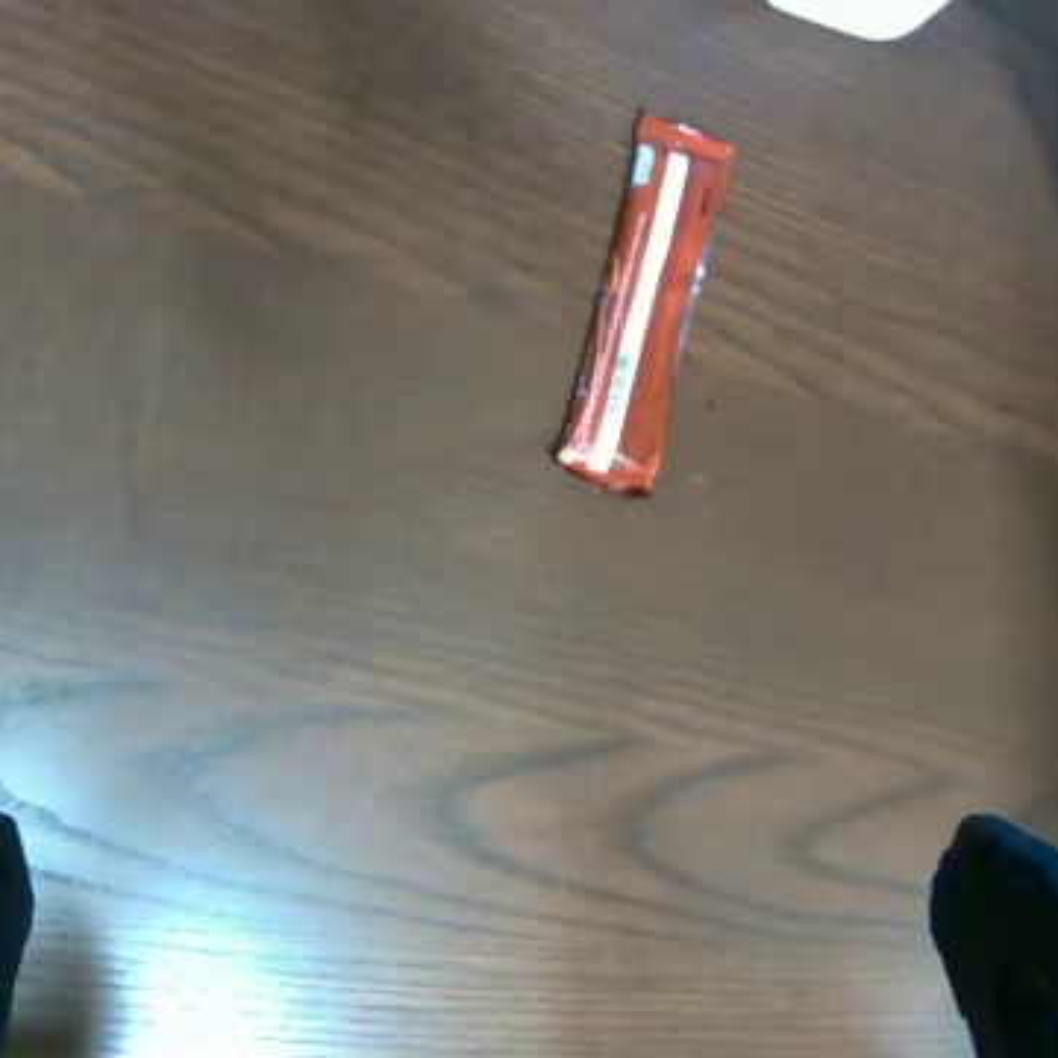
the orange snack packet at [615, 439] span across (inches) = 1.8
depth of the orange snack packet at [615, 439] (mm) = 442
